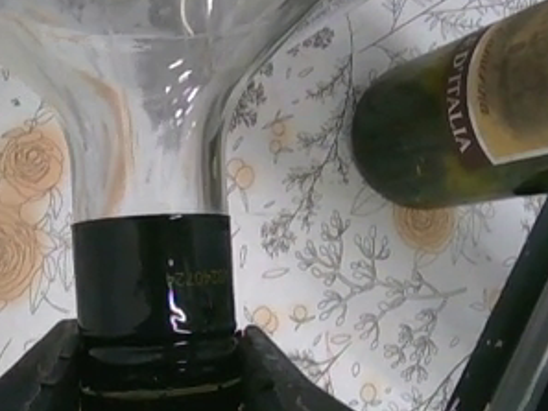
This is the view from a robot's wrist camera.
The z-distance from the camera to the point at (96, 30) is 12.2 cm.
The camera is separated from the point at (52, 341) by 11.8 cm.
The point at (137, 35) lies at roughly 12.3 cm from the camera.
